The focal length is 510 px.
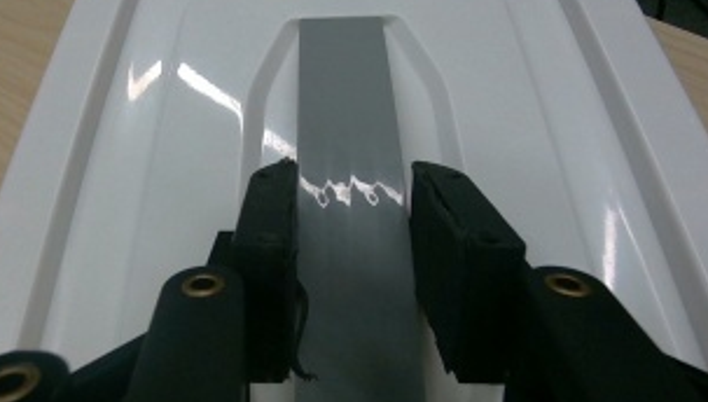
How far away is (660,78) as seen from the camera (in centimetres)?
16.7

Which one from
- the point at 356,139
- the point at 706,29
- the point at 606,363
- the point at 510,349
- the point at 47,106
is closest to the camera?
the point at 606,363

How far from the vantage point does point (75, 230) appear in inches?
5.94

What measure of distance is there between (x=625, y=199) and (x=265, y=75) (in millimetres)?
116

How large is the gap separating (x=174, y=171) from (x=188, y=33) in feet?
0.194

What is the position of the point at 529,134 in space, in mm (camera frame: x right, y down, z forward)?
(55, -21, 165)

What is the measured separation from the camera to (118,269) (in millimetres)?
138

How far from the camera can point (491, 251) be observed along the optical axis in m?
0.077

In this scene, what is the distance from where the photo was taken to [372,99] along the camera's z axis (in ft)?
0.473

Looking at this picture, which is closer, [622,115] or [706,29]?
[622,115]

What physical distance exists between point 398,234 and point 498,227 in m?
0.030

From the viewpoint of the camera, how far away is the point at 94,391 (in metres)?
0.061

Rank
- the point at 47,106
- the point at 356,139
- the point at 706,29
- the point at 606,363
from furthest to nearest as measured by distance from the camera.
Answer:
the point at 706,29 > the point at 47,106 > the point at 356,139 > the point at 606,363

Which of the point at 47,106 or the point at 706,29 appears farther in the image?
the point at 706,29

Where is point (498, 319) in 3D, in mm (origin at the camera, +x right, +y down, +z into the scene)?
(22, 18, 80)

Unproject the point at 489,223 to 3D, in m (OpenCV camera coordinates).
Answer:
(0.021, 0.003, 0.083)

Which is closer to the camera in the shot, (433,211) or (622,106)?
(433,211)

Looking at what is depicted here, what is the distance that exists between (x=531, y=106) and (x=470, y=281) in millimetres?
109

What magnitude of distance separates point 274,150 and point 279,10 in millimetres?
62

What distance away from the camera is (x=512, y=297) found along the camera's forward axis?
79 millimetres

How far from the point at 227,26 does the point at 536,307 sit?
0.154 metres

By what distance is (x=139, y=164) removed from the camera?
0.160 m

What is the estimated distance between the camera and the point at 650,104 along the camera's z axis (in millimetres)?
159
